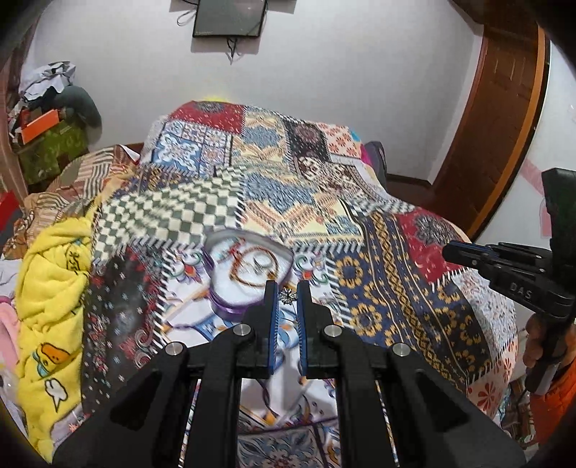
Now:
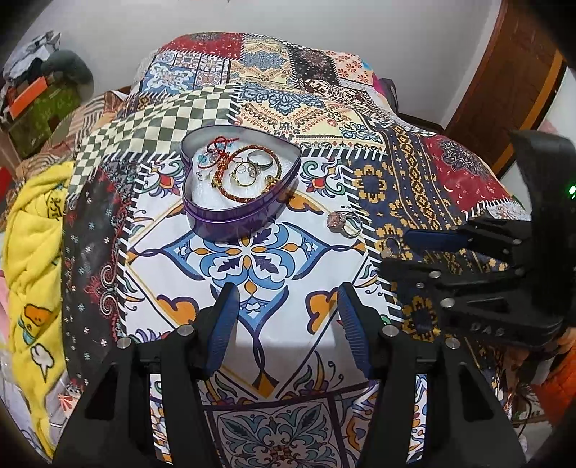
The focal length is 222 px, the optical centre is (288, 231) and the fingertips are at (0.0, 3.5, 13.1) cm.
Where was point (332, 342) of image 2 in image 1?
[315, 390]
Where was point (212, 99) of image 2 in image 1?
[222, 196]
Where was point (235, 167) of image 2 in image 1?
[245, 266]
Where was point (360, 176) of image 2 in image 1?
[340, 267]
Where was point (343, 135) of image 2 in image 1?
[328, 232]
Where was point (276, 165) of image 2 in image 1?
[275, 264]
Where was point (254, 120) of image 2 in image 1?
[257, 219]
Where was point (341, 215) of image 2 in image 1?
[323, 301]
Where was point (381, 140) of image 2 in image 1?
[360, 232]
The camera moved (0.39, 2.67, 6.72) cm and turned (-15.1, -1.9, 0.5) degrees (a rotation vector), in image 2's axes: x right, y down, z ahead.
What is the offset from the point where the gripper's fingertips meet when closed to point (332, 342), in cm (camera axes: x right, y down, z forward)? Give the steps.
In image 1: (315, 390)
Lens distortion: too large to triangulate
Depth: about 11.8 cm
Right of the camera: about 2.6 cm
Down from the camera: about 6.5 cm
Offset = (right, down, depth) - fingertips = (2.6, 6.5, 11.8) - (0.0, 3.5, 13.1) = (2.6, 3.0, -1.3) cm
Would the fingertips close on that exact spot? no
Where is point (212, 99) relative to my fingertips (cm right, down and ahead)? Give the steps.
In image 1: (222, 196)
Lens distortion: too large to triangulate
Depth: about 21.1 cm
Right of the camera: about -8.8 cm
Down from the camera: about -15.2 cm
Offset = (right, down, depth) - fingertips = (-8.8, -15.2, 21.1) - (0.0, 3.5, 13.1) = (-8.8, -18.7, 8.0) cm
Would the fingertips close on that exact spot? no
